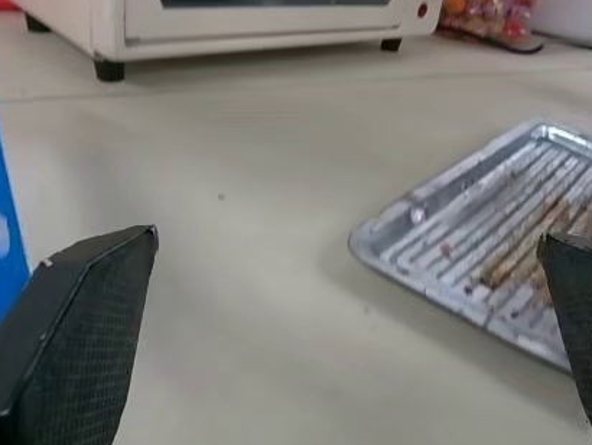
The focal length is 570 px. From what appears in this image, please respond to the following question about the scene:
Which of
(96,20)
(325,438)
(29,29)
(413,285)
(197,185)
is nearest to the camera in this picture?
(325,438)

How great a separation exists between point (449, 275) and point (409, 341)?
4.0 centimetres

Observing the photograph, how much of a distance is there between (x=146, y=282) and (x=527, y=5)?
24.17 inches

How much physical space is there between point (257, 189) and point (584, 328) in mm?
196

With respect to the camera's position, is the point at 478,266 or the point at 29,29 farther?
the point at 29,29

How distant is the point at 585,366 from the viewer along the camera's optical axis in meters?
0.09

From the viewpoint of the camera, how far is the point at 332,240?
0.24 metres

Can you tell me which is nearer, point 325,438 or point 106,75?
point 325,438

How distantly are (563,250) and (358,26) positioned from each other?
1.281ft

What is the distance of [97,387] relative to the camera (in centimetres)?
7.6

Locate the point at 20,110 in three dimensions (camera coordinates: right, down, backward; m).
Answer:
(-0.152, -0.062, -0.316)

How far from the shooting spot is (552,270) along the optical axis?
4.01 inches

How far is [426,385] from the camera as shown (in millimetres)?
180

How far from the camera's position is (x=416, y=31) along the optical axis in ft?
1.66

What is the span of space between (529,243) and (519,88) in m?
0.29

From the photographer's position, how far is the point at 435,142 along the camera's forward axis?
1.166 feet

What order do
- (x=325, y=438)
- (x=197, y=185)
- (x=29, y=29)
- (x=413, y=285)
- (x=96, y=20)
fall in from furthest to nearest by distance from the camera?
1. (x=29, y=29)
2. (x=96, y=20)
3. (x=197, y=185)
4. (x=413, y=285)
5. (x=325, y=438)

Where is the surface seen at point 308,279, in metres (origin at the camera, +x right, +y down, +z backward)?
(0.005, 0.022, -0.218)

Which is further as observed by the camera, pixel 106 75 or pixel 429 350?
pixel 106 75

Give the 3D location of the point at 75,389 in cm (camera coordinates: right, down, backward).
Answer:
(-2.6, 2.0, -6.9)

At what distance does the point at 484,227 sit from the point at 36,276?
220 mm

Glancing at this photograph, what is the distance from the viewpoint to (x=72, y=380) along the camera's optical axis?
0.07m

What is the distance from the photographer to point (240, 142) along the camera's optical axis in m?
0.32
